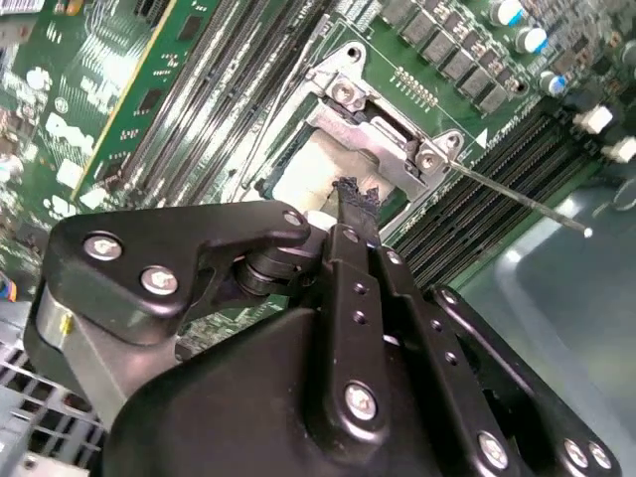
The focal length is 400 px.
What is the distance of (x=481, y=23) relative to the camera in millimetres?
144

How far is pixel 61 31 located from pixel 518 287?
0.22m

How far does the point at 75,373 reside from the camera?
2.77 inches

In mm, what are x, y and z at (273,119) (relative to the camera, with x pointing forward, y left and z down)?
(162, 17, -48)

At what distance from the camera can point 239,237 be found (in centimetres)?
9.4

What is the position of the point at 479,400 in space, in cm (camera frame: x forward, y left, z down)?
(7.5, -3.1, 3.2)

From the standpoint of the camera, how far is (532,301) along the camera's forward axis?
17.0 centimetres

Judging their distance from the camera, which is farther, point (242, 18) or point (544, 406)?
point (242, 18)

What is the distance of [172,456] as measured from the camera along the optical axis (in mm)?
49

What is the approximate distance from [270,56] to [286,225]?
3.05 inches

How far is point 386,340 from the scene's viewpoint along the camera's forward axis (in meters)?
0.09

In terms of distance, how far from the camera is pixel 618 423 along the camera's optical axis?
12.2 cm

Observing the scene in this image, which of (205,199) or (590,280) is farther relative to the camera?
(205,199)

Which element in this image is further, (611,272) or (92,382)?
(611,272)

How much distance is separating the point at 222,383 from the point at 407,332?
0.05m

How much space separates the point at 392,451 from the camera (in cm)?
6.5

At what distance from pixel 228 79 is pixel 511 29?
108mm

